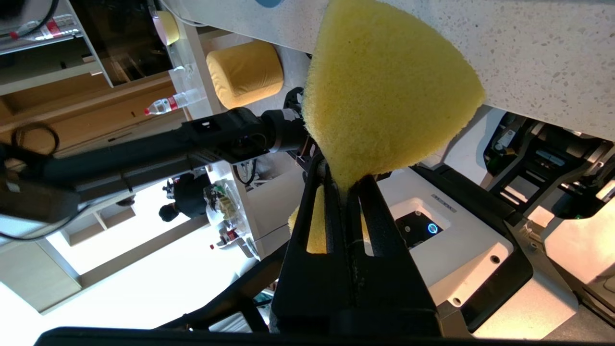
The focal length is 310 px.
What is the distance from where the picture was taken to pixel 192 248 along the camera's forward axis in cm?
377.9

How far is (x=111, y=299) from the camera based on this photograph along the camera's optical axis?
3366mm

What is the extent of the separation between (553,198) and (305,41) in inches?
37.28

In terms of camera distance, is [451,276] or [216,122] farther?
[216,122]

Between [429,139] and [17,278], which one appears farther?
[17,278]

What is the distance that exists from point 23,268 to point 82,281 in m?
0.571

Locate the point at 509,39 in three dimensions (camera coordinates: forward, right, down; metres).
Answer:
(0.280, 0.183, -0.122)

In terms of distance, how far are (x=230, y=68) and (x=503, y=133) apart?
1770 millimetres

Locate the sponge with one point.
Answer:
(385, 95)

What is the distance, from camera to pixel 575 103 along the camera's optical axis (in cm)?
26.1

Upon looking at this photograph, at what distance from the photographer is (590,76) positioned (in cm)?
24.6

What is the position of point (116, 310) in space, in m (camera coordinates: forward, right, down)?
(3.313, -2.052, 1.469)

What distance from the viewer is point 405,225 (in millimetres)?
513

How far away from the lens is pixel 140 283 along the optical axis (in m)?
3.483

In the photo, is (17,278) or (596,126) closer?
(596,126)

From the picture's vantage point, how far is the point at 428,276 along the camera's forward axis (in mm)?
321

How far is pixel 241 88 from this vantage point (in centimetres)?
222.3

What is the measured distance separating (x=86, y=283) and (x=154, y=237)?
2.714 ft
